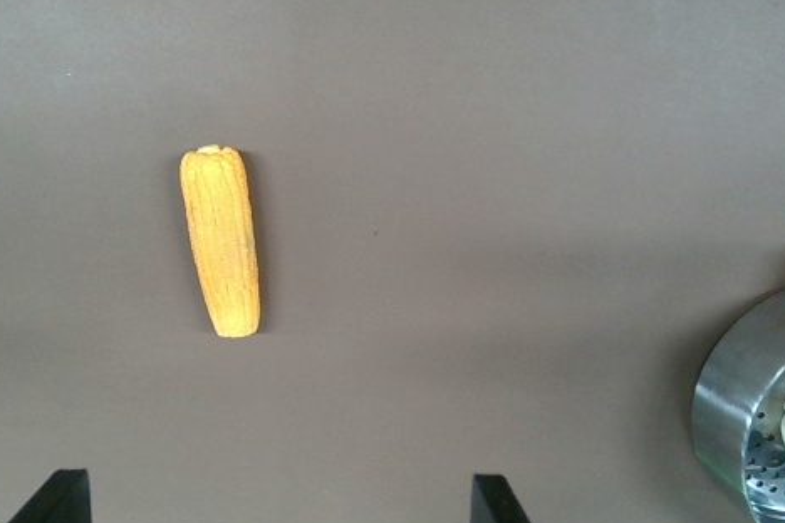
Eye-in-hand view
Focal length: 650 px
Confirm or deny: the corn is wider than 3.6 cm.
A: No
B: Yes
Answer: B
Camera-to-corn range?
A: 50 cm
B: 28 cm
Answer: A
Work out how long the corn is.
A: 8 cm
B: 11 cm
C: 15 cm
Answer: C
